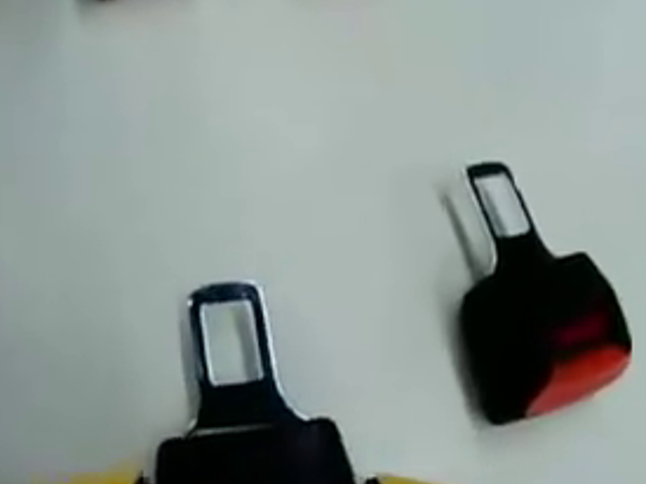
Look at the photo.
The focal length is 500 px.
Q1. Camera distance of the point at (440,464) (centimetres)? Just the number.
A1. 14.0

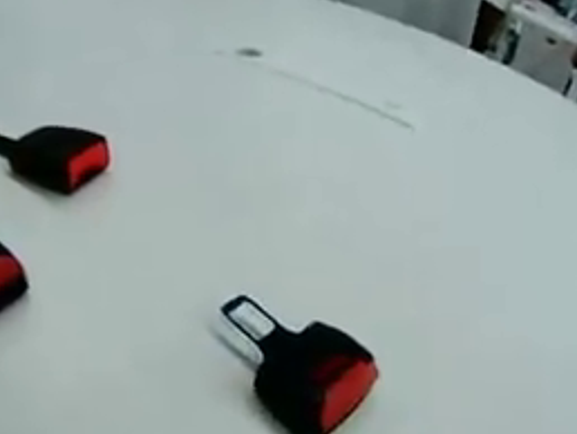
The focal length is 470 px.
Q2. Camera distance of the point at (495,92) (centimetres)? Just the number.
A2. 79.7

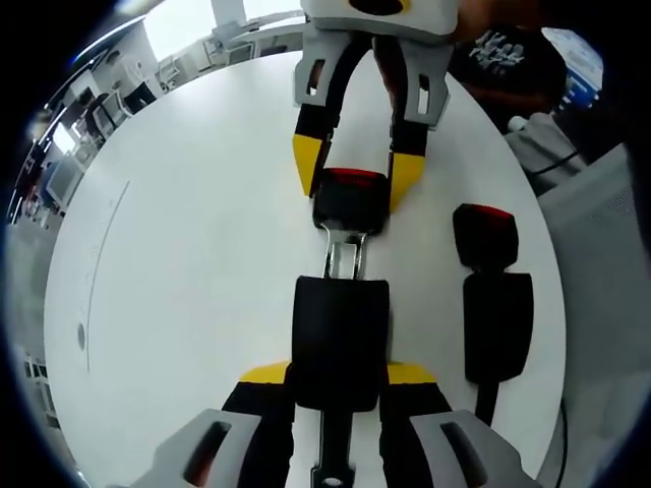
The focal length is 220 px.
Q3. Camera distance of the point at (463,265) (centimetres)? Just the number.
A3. 14.8

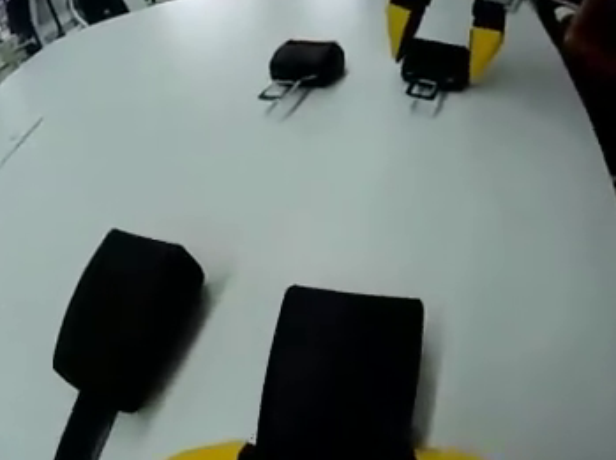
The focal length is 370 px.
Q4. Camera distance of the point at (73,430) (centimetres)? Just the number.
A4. 12.6

